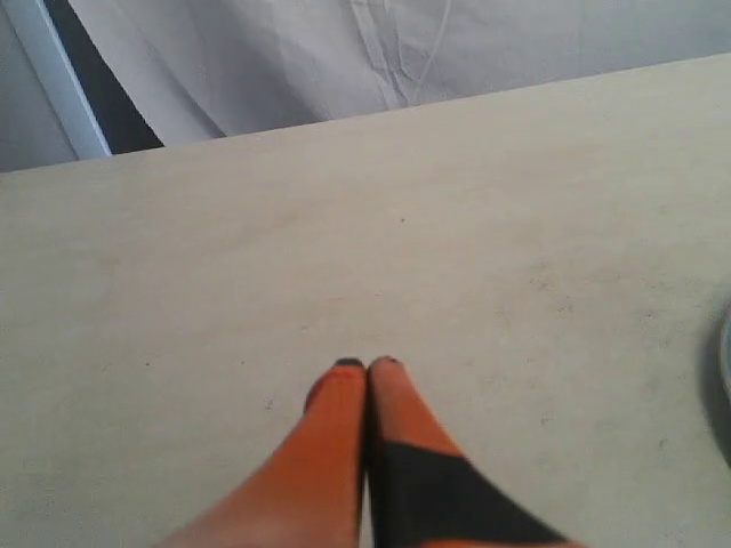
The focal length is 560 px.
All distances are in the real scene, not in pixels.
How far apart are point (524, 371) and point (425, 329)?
0.218 ft

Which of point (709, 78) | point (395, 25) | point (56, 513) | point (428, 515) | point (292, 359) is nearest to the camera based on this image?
point (428, 515)

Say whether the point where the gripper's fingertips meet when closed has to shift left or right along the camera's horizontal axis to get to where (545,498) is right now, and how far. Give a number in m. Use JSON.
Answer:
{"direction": "right", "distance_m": 0.083}

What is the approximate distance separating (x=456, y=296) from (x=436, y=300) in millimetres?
14

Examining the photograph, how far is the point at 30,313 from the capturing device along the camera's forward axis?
42.2 centimetres

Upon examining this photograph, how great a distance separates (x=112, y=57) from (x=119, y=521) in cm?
60.1

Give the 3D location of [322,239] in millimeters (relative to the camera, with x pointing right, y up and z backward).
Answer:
(-33, 7, -453)

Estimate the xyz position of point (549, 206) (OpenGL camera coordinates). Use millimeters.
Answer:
(148, 34, -449)

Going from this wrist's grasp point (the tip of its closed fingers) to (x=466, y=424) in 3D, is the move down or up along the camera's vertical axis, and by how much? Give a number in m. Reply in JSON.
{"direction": "down", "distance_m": 0.062}

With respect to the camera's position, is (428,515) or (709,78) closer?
(428,515)

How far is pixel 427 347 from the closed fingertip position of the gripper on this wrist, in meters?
0.232

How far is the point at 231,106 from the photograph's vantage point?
2.443 feet

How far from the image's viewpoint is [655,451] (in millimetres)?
276

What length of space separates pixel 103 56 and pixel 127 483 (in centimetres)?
58.3

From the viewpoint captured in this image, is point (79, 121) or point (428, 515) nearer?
point (428, 515)

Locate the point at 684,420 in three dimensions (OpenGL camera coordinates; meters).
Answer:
(0.162, -0.087, -0.287)

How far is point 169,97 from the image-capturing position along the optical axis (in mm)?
745

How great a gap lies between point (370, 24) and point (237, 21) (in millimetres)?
160

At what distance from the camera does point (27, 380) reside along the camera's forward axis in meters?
0.367

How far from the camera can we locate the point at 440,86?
0.755 m

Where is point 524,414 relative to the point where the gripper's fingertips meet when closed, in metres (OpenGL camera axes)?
(0.084, -0.057, -0.182)

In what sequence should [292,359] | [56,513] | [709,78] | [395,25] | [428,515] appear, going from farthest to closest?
[395,25] > [709,78] > [292,359] > [56,513] > [428,515]

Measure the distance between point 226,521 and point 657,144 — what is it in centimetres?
53.3

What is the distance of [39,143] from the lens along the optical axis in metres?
0.770

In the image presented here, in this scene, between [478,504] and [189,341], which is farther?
[189,341]

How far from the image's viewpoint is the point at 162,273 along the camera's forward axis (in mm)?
441

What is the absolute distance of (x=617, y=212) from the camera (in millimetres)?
431
